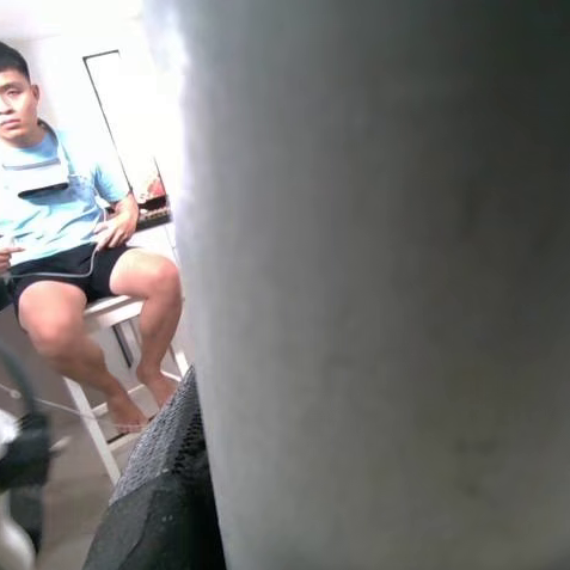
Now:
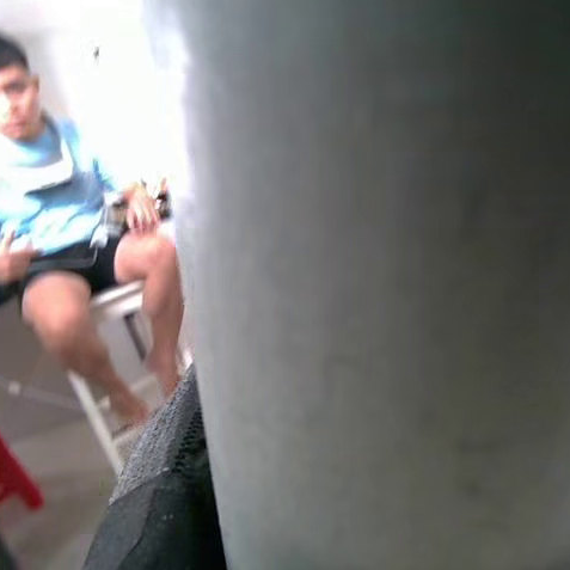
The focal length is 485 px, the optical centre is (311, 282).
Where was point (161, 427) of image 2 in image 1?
on the gripper
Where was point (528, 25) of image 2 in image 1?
on the gripper
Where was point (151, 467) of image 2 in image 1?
on the gripper
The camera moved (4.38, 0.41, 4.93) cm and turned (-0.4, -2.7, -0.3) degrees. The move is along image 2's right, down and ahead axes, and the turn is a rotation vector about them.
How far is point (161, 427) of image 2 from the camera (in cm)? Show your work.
Match in image 1: it moves with the camera, so can't triangulate
Estimated depth ~ 6.8 cm
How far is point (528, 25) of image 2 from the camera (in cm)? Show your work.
Match in image 1: it moves with the camera, so can't triangulate
Estimated depth ~ 3.6 cm
